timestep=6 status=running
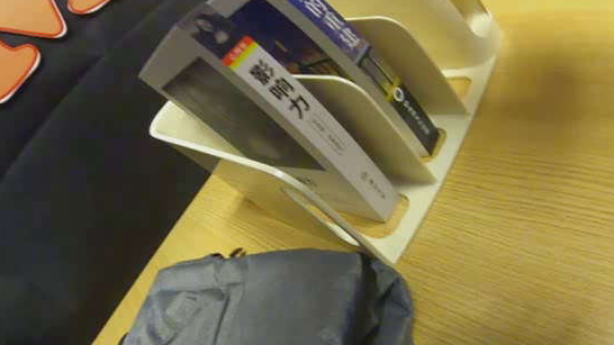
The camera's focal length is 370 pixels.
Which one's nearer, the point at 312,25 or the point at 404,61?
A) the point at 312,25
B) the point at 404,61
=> A
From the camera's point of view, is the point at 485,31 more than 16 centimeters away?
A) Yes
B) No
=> A
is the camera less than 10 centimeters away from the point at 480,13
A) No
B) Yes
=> A
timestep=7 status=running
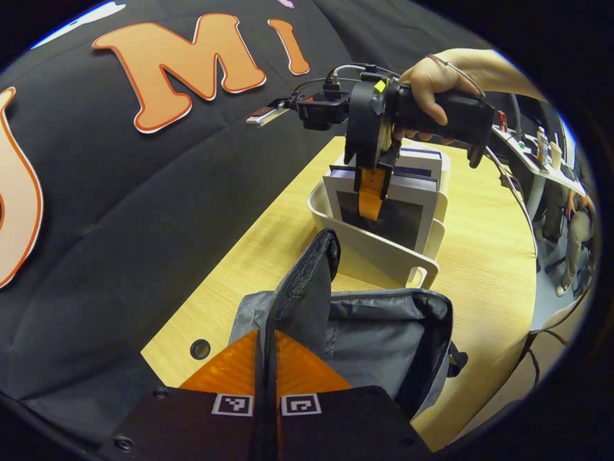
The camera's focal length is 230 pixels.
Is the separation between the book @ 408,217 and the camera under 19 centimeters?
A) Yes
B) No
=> B
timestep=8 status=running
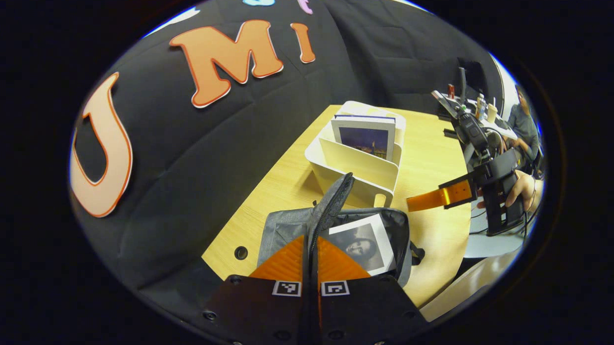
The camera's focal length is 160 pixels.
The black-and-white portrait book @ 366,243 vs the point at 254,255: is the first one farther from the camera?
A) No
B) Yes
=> A
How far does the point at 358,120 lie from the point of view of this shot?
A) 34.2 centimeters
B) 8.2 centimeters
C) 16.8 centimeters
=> A
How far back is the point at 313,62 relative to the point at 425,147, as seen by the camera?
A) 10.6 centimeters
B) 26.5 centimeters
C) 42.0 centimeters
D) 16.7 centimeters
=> A
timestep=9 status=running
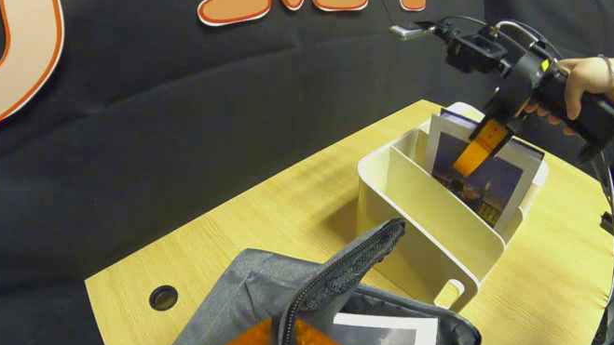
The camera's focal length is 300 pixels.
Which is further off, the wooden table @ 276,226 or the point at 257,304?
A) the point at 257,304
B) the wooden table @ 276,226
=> B
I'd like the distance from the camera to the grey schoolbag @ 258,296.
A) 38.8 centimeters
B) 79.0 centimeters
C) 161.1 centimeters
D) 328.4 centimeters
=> A
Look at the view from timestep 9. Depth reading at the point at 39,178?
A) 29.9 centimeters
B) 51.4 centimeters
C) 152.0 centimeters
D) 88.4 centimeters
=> A
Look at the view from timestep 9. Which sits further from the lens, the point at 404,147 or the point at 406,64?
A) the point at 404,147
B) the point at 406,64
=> B
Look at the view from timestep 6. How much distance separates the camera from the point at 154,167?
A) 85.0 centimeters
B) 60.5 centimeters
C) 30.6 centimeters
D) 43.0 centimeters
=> B
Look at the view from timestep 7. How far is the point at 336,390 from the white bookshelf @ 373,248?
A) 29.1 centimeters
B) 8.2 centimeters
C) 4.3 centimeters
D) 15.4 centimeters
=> A
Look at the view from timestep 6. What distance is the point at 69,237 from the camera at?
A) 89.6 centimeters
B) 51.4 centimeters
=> B
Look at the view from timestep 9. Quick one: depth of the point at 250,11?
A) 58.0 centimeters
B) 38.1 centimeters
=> B
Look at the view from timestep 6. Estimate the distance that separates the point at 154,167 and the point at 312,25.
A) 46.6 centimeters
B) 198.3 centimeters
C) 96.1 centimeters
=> A
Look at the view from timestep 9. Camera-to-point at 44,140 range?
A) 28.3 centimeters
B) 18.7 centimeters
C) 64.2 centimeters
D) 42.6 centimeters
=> A
